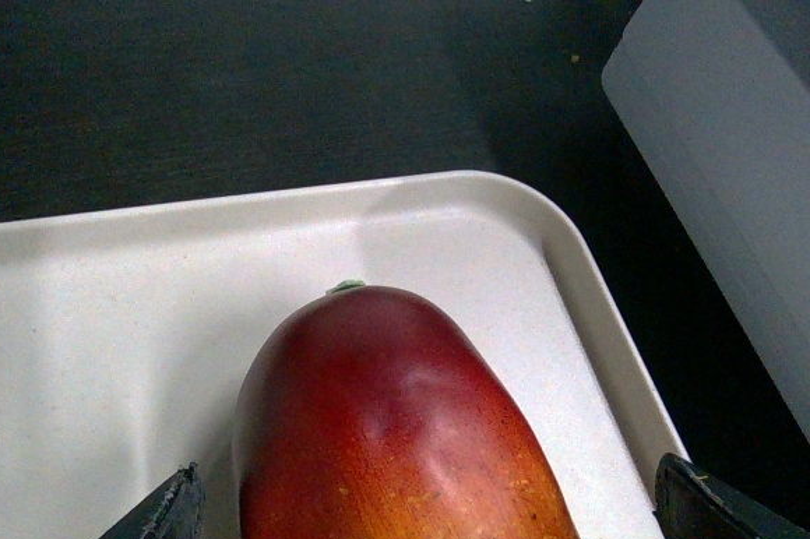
**How far do the fingertips need to slide left or right to match up with the mango, in centimetres? Tell me briefly.**
0.4cm left or so.

